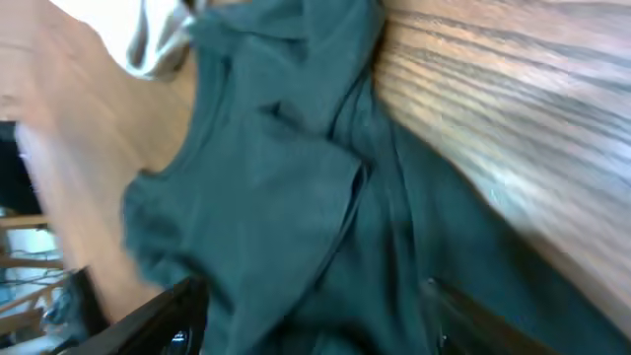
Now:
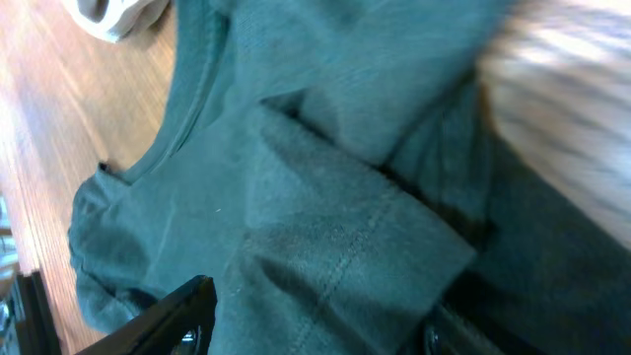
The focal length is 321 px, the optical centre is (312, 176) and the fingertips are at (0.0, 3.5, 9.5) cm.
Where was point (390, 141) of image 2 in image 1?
[329, 119]
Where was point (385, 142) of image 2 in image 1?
[326, 120]
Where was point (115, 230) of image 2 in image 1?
[156, 216]
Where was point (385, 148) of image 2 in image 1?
[327, 123]
